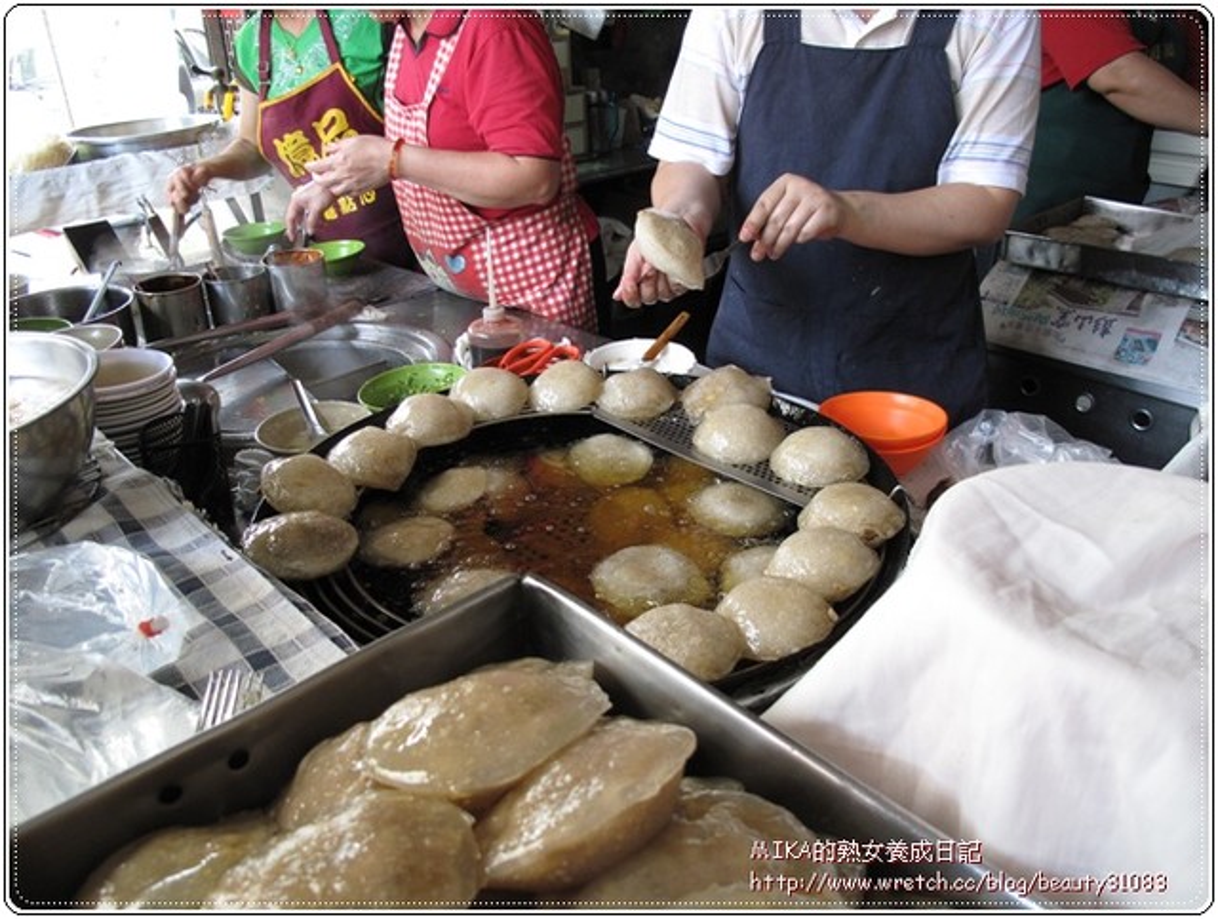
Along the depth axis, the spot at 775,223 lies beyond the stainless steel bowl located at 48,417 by 36 cm.
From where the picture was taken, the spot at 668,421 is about 129 cm away.
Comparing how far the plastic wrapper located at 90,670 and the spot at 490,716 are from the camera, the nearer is the spot at 490,716.
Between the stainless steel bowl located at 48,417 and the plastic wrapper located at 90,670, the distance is 24 cm.
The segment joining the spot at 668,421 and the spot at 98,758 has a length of 71 cm.
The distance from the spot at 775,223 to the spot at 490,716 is 81 cm.
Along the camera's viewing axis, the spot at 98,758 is 76 cm out.
